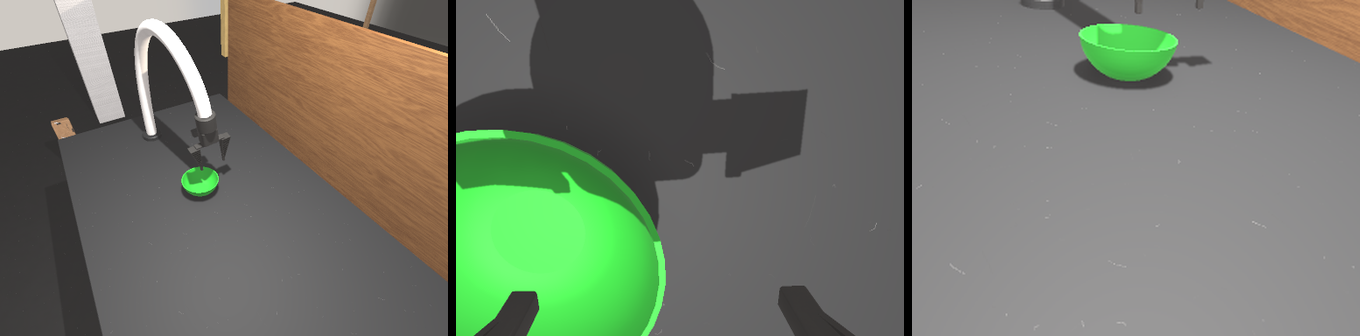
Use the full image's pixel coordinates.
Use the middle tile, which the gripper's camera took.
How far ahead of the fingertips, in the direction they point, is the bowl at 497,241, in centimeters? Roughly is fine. 8 cm
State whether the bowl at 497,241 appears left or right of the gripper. left
